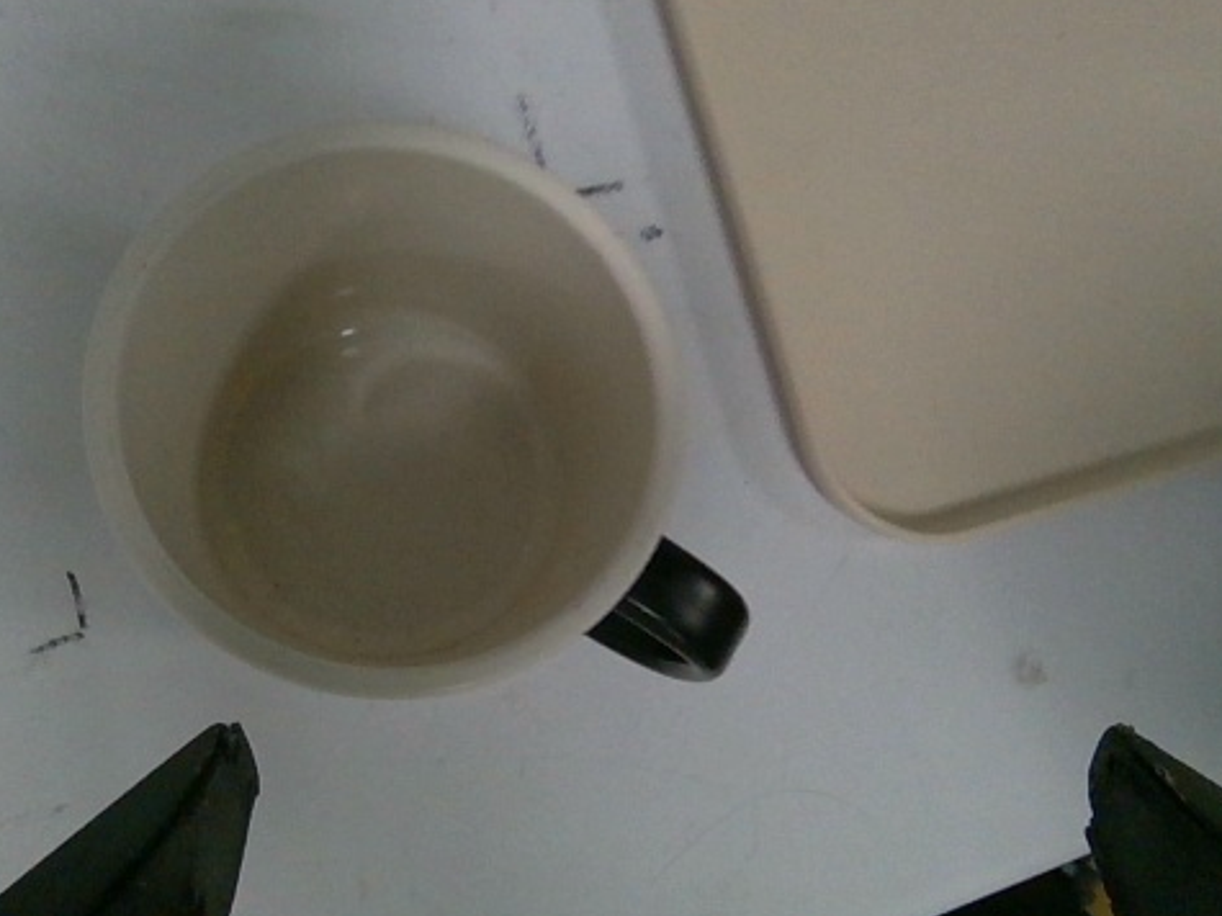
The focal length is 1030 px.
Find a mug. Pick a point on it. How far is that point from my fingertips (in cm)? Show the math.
Where the fingertips would meet: at (647, 733), depth: about 10.2 cm
Mug: at (384, 405), depth: about 25.0 cm
Ahead = object depth - fingertip depth = 25.0 - 10.2 = 14.8 cm
Right of the fingertips: about -5.1 cm
Down from the fingertips: about -4.8 cm
Straight-line distance = sqrt(ahead^2 + right^2 + down^2) = sqrt(14.8^2 + (-5.1)^2 + (-4.8)^2) = 16.4 cm
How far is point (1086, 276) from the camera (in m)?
0.294
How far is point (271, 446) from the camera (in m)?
0.243
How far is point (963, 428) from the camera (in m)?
0.280
